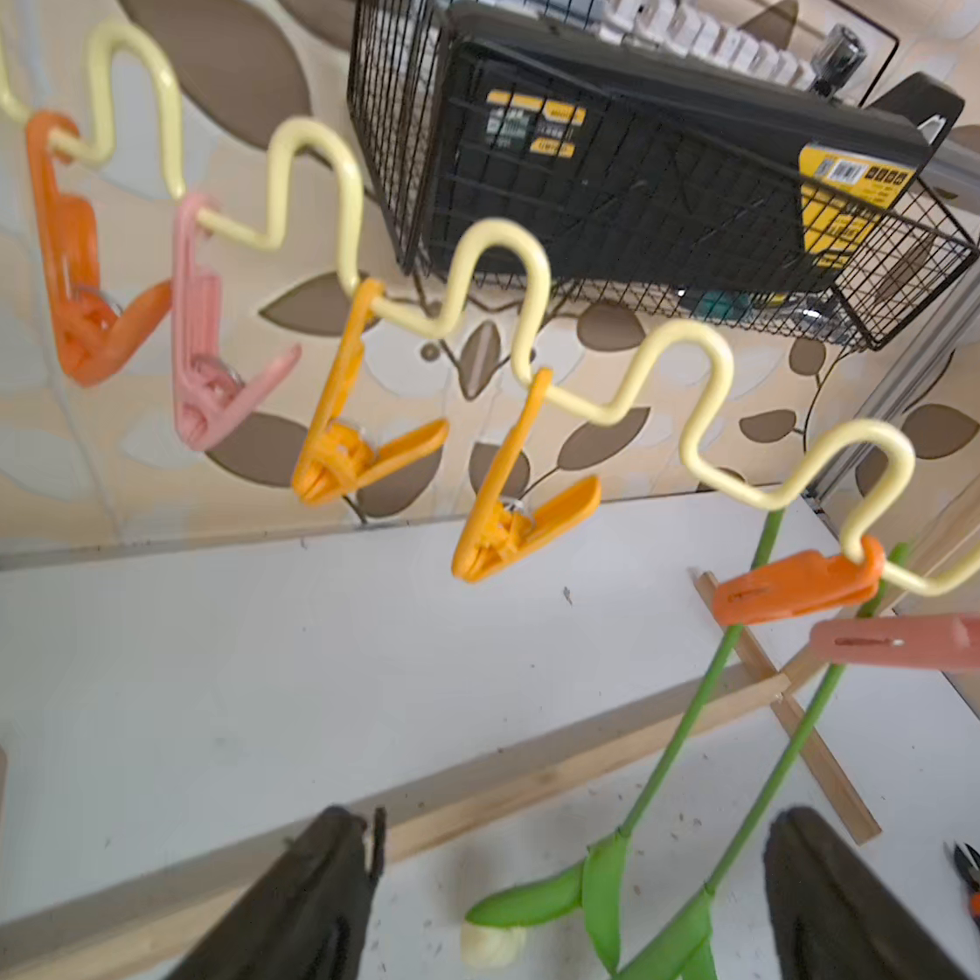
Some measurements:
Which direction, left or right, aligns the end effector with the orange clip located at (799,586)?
right
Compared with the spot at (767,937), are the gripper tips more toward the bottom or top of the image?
top
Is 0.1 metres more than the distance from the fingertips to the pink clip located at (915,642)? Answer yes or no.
no
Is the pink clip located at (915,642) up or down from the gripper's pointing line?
down
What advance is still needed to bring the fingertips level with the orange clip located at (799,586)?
8.5 centimetres
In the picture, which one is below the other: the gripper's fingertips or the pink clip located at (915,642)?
the gripper's fingertips
